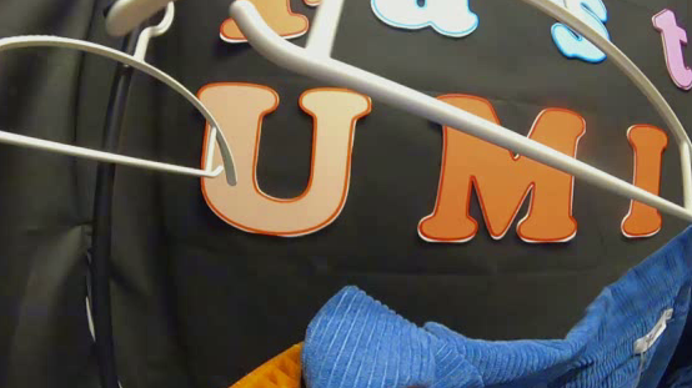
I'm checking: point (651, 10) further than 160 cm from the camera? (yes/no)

no

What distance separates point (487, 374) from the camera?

13.9 cm

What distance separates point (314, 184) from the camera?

71.4 cm

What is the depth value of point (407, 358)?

12.0 cm

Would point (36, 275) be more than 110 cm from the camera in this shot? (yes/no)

no

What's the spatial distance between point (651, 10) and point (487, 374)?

127.1 cm

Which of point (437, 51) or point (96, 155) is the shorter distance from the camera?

point (96, 155)

